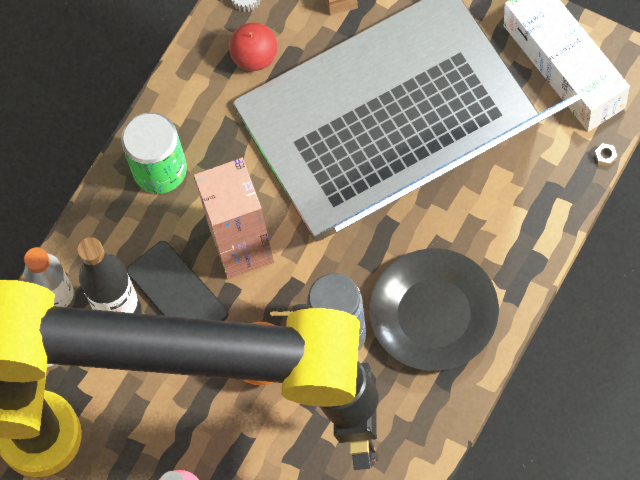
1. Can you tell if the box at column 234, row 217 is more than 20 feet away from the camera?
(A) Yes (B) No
B
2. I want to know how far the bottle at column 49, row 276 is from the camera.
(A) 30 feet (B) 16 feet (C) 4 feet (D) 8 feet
D
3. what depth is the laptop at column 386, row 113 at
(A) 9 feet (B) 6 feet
A
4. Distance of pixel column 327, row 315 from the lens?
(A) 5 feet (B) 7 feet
B
